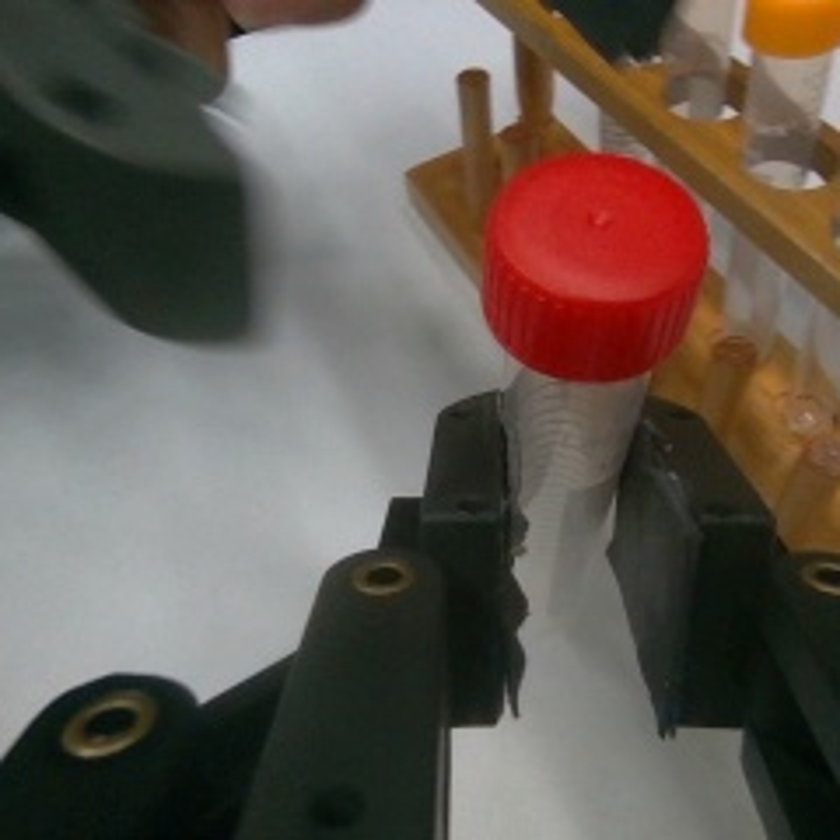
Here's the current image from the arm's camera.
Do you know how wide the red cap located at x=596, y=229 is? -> I'd put it at 0.6 inches.
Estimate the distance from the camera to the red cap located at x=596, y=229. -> The camera is 2.2 inches from the red cap located at x=596, y=229.
